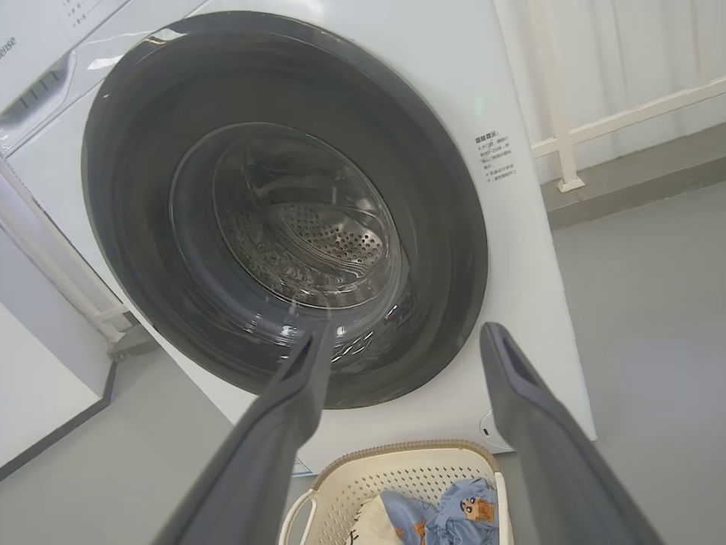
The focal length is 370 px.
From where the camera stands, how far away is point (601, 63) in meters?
1.084

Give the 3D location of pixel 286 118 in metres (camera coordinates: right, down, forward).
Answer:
(-0.074, -0.148, 0.379)

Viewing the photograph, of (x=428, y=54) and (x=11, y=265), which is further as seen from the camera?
(x=11, y=265)

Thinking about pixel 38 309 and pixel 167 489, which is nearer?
pixel 167 489

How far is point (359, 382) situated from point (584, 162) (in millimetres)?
1204

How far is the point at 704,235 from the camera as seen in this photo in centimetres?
81.8

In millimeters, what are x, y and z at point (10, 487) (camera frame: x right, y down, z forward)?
(-1304, 789, 1355)

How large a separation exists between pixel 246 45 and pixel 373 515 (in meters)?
0.589

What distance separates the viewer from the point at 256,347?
1.803 feet

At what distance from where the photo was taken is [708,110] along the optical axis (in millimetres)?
1093

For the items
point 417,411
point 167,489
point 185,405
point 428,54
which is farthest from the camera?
point 185,405

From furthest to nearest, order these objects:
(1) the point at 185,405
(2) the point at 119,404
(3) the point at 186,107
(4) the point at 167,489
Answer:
(2) the point at 119,404, (1) the point at 185,405, (4) the point at 167,489, (3) the point at 186,107

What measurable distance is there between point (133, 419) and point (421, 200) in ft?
4.751

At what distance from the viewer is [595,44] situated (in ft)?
3.508

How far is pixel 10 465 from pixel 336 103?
2.031 metres

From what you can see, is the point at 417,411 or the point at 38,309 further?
the point at 38,309

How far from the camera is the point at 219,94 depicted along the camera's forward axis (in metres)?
0.376

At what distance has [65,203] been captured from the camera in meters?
0.512

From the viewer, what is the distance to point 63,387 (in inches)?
60.39

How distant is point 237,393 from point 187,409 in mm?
757

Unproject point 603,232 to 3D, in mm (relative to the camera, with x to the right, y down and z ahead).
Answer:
(687, -119, 1024)

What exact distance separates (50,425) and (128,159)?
168.3 centimetres

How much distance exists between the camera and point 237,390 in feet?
2.041
